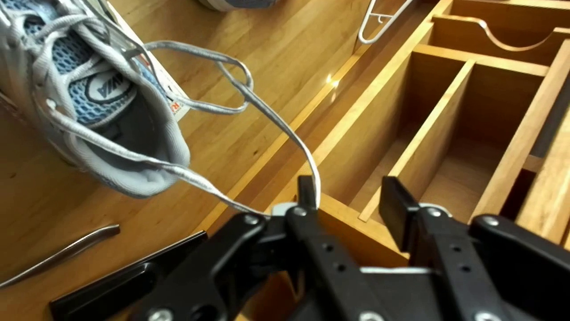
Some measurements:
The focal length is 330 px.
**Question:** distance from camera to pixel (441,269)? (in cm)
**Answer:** Pixel (441,269) appears at a camera distance of 9 cm.

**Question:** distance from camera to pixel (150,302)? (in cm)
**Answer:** Pixel (150,302) appears at a camera distance of 8 cm.

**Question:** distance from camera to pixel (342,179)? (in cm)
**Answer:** Pixel (342,179) appears at a camera distance of 44 cm.

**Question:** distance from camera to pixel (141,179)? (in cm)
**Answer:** Pixel (141,179) appears at a camera distance of 22 cm.

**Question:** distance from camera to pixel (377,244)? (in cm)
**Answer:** Pixel (377,244) appears at a camera distance of 30 cm.

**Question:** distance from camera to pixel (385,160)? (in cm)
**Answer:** Pixel (385,160) appears at a camera distance of 52 cm.

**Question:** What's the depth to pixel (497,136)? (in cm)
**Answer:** In this image, the depth of pixel (497,136) is roughly 47 cm.

